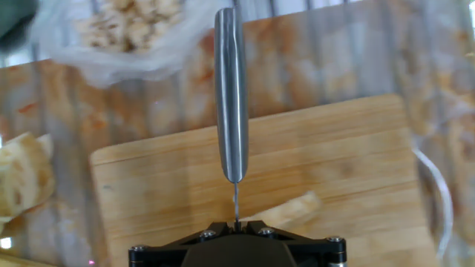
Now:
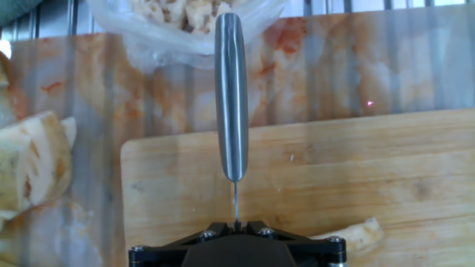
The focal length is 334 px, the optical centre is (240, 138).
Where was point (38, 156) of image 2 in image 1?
[22, 172]
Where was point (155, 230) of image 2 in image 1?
[128, 221]
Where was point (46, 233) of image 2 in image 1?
[40, 231]
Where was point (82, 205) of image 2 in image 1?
[68, 205]
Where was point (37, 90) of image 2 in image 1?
[14, 113]
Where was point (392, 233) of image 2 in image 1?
[322, 205]
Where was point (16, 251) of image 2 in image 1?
[18, 248]
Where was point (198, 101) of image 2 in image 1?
[153, 108]
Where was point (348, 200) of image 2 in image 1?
[285, 182]
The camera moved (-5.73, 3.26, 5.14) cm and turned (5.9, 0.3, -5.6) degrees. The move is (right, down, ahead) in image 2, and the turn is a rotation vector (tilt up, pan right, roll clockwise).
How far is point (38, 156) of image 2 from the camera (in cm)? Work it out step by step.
Same point in image 1: (22, 172)
Lens distortion: small
Without the rotation = (22, 172) rotated by (-5.9, -0.3, 5.6) degrees = (13, 185)
Shift in y = 185 - 156 = 29 px
Pixels from centre = 185 - 138 = 47 px
Depth = (focal length * move down - pixels from centre * move ahead) / shift = (334 * 3.26 - 47 * 5.14) / 29 = (1088.84 - 241.58) / 29 = 847.26 / 29 = 29.2 cm
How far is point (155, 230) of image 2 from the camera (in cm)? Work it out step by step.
Same point in image 1: (128, 221)
Lens distortion: small
Without the rotation = (128, 221) rotated by (-5.9, -0.3, 5.6) degrees = (113, 247)
Shift in x = 113 - 155 = -42 px
Pixels from centre = 113 - 240 = -127 px
Depth = (focal length * move right - pixels from centre * move ahead) / shift = (334 * (-5.73) - (-127) * 5.14) / (-42) = (-1913.82 - (-652.78)) / (-42) = -1261.04 / (-42) = 30.0 cm
